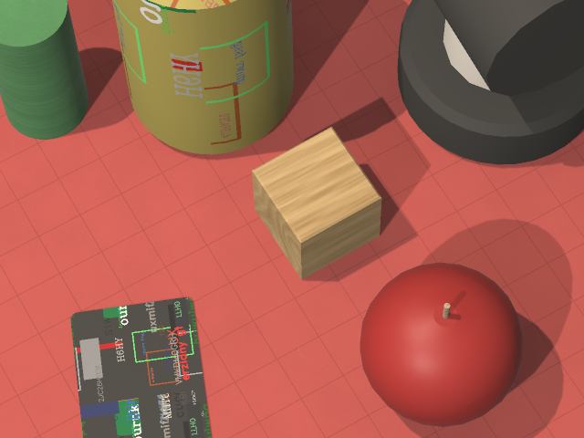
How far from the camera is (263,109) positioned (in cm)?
88.0

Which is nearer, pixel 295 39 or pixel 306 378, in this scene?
pixel 306 378

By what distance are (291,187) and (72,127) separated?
0.119 meters

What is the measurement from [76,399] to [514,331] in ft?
0.627

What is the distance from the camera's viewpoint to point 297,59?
927mm

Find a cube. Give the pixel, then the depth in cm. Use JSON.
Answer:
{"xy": [317, 203], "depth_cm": 85.0}

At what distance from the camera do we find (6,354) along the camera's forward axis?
0.866 metres

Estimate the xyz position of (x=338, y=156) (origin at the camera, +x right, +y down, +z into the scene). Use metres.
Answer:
(0.020, -0.027, 0.859)

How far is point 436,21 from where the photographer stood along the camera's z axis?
35.20 inches

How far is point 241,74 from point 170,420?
15.0 centimetres

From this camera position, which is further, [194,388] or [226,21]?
[194,388]

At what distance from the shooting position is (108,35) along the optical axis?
36.78 inches

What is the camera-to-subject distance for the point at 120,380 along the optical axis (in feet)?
2.819

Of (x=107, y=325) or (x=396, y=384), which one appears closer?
(x=396, y=384)

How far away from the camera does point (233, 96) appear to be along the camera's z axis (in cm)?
85.5

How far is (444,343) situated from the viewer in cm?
79.9

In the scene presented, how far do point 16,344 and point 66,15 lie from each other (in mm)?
145

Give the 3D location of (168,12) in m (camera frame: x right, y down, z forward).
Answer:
(-0.049, -0.082, 0.791)
